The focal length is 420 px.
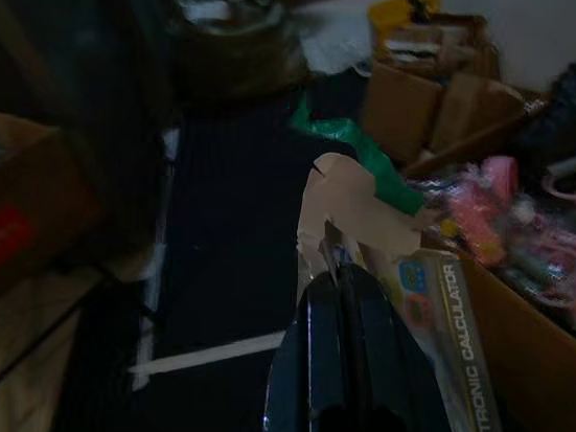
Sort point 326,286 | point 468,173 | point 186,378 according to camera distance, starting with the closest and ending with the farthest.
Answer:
point 326,286 < point 468,173 < point 186,378

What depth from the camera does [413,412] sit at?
6.6cm

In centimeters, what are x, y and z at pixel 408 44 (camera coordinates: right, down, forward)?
(30.8, -43.8, 107.2)

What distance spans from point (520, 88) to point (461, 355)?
1.06 metres

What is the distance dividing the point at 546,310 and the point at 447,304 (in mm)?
505

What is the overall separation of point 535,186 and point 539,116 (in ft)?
0.52

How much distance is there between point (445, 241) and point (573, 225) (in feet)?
0.58

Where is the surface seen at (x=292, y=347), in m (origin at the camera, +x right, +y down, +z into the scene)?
(0.001, 0.025, 0.081)

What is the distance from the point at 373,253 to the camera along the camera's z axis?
0.434ft

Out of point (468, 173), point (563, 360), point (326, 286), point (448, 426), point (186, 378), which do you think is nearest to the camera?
point (448, 426)

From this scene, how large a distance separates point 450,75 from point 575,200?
51.8 centimetres

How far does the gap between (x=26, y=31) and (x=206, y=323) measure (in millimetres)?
698

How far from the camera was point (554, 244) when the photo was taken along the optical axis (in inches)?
22.80

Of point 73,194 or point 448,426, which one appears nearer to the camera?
point 448,426

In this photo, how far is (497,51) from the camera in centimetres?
105.0

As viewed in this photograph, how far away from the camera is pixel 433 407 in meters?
0.07

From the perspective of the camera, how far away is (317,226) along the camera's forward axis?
0.431 feet

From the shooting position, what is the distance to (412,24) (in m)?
1.11

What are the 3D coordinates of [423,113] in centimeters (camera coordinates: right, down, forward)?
(33.9, -25.5, 104.2)

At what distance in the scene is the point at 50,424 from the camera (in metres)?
0.89

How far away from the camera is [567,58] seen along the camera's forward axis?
0.85m

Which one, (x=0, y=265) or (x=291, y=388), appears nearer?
(x=291, y=388)

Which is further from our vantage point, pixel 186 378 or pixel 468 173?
pixel 186 378
